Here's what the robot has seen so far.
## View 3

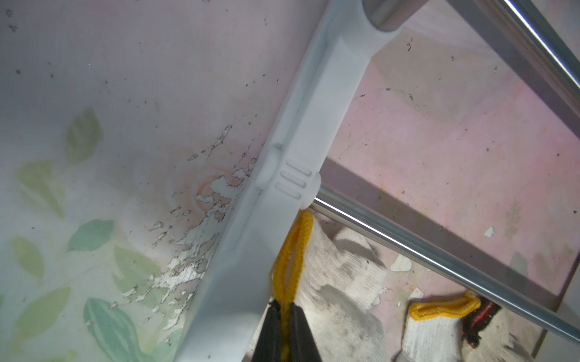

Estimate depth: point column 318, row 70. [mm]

102mm.

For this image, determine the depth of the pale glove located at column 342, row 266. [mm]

137mm.

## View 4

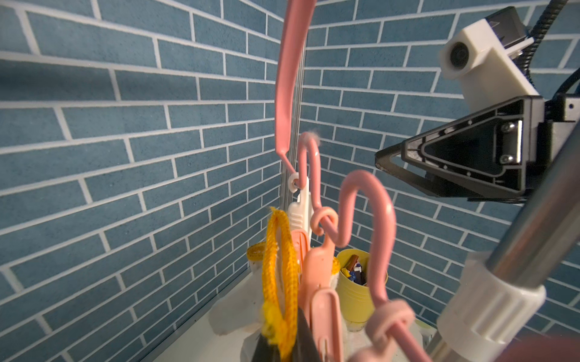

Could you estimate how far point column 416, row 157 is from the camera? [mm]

172mm.

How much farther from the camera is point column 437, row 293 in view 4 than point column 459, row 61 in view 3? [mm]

371mm.

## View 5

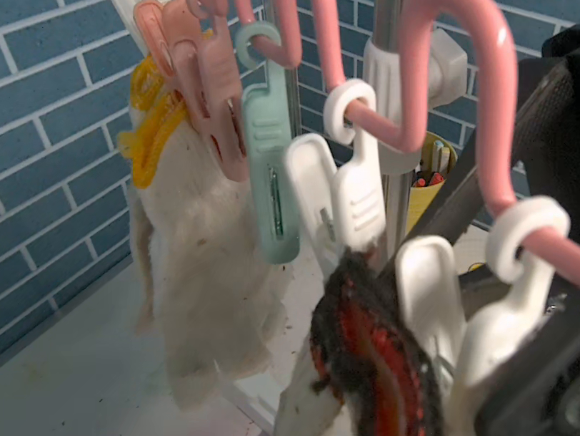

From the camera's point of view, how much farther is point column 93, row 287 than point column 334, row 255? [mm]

551mm.

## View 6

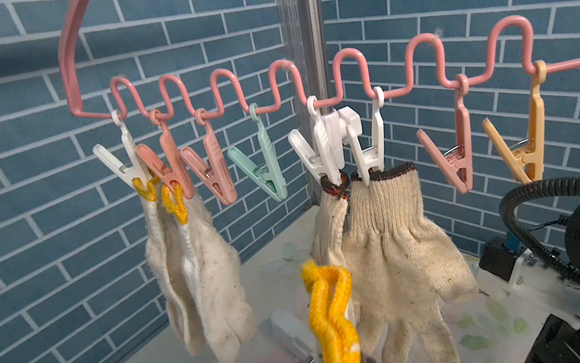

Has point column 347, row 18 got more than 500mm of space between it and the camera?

Yes.

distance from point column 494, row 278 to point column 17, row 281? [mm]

627mm.

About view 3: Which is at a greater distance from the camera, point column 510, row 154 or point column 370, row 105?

Point column 510, row 154.

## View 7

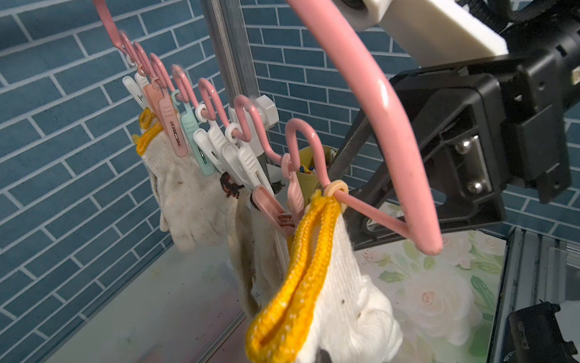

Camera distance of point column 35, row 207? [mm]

514mm.

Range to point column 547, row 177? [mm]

116mm.

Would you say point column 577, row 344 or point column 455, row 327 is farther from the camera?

Point column 455, row 327.

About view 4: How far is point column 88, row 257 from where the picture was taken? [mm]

297mm.

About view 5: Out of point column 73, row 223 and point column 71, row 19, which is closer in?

Point column 71, row 19.

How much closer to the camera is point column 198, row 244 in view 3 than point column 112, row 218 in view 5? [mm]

551mm.

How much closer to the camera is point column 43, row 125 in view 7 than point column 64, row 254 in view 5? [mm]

149mm.

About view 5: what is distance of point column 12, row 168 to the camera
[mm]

560mm.

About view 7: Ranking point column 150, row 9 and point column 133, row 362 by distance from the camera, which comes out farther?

Point column 150, row 9.

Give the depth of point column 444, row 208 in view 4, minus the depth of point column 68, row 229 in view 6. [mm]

-96mm.

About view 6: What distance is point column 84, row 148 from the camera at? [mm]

557mm.

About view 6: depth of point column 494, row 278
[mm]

289mm.

